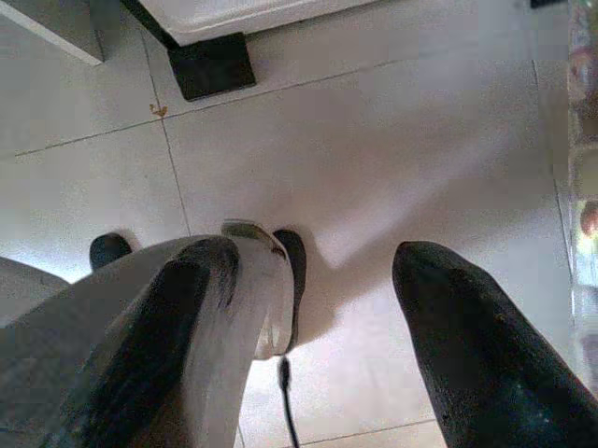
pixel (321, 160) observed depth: 0.608m.
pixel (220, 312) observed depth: 0.089m.
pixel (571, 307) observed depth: 0.626m.
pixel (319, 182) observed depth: 0.612m.
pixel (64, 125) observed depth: 0.618m.
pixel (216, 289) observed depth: 0.084m.
